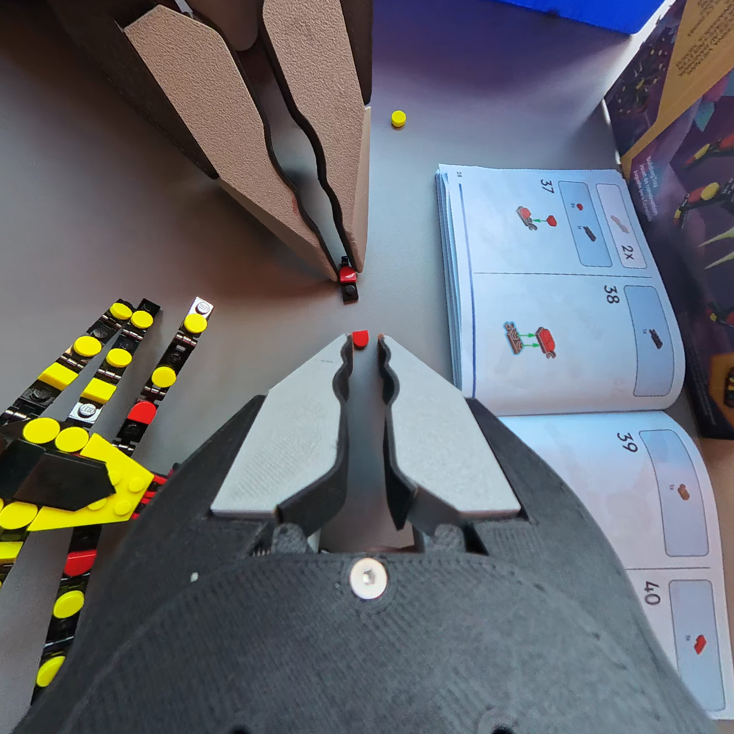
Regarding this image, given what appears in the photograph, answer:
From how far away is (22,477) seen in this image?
0.094m

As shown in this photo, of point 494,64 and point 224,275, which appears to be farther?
point 494,64

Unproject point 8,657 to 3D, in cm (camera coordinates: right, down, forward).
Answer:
(-15.0, 12.2, 12.9)

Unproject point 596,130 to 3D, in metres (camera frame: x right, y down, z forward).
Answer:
(0.133, -0.138, 0.179)

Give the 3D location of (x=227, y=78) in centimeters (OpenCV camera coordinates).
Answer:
(-4.5, -9.4, 10.0)

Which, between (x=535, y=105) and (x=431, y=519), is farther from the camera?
(x=535, y=105)

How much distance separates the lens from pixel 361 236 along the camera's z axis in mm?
143

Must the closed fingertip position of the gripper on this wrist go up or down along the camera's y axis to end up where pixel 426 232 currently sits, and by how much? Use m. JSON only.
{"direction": "up", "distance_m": 0.059}

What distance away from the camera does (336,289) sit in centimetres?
16.0

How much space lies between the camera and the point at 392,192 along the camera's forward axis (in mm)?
170

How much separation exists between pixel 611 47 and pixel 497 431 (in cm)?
26.4

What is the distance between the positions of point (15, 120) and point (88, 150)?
4.5 centimetres

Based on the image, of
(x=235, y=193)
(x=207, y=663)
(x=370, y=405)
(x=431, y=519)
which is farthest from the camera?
(x=370, y=405)

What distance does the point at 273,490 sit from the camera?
68 mm

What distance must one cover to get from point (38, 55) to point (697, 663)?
45.1 cm

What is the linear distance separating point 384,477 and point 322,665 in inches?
4.17

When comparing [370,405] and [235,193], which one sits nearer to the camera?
[235,193]

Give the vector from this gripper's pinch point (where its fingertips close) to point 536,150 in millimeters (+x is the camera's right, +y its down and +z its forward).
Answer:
(97, -110, 24)

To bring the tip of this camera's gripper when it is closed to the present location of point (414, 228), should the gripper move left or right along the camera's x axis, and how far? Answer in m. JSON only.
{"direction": "right", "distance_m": 0.026}

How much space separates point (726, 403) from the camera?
0.138m

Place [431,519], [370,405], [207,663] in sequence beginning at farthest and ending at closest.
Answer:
[370,405]
[431,519]
[207,663]

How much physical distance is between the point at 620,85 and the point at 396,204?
0.141 metres

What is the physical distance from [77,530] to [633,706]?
0.157 metres

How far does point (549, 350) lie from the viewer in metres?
0.142

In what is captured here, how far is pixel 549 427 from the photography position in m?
0.146

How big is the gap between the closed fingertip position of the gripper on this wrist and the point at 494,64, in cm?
18.7

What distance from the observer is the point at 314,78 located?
0.104 m
